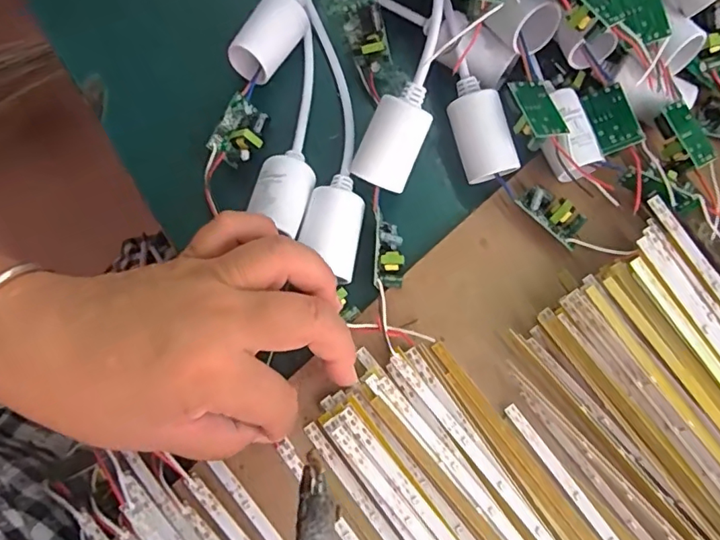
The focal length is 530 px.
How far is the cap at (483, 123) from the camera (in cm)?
27.7
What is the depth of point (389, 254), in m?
0.253
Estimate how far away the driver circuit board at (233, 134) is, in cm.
27.7
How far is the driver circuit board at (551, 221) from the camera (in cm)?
27.4
